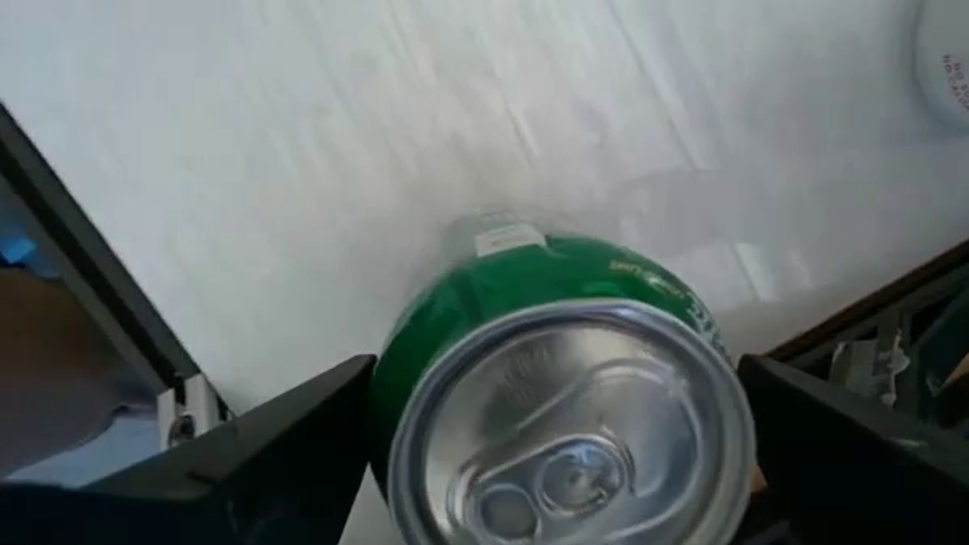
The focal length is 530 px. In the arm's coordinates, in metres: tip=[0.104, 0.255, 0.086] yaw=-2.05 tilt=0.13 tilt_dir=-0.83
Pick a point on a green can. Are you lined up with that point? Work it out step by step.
Green can: pixel (565, 437)
Going straight down, the gripper lands at: (566, 379)
Offset right in the image ≈ -0.004 m
Offset up in the image ≈ 0.005 m, ignoring height (the point only appears below the landing spot because of the viewpoint)
Image right, in the arm's axes = (cos(yaw), sin(yaw)) = (cos(-2.05), sin(-2.05)) = (-0.461, -0.887)
Image up, in the arm's axes = (-sin(yaw), cos(yaw)) = (0.887, -0.461)
Move = offset right * image right + offset up * image up = -0.004 * (-0.461, -0.887) + 0.005 * (0.887, -0.461) = (0.006, 0.001) m
New position = tip + move = (0.104, 0.255) + (0.006, 0.001) = (0.110, 0.256) m
Length of the move = sqrt(0.006^2 + 0.001^2) = 0.006 m
Lined up (within 0.02 m)? 0.006 < 0.02, so yes
